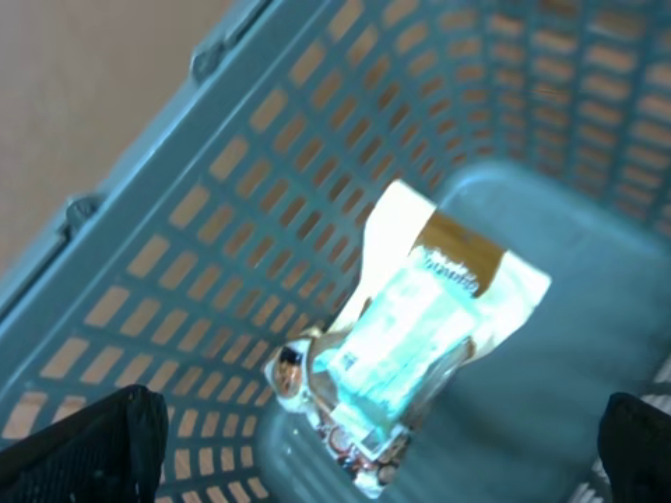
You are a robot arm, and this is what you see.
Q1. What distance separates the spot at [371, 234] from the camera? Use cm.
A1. about 38.1cm

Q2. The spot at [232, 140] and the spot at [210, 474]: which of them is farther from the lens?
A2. the spot at [210, 474]

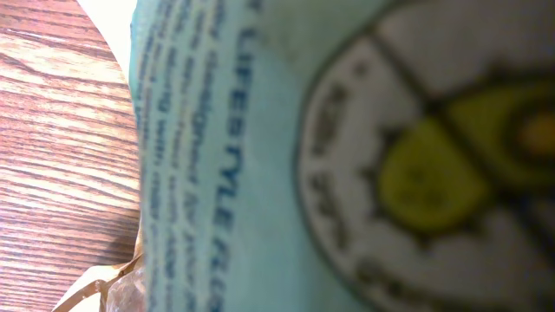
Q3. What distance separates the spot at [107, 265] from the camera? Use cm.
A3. about 12.8cm

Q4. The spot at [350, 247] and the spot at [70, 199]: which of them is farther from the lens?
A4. the spot at [70, 199]

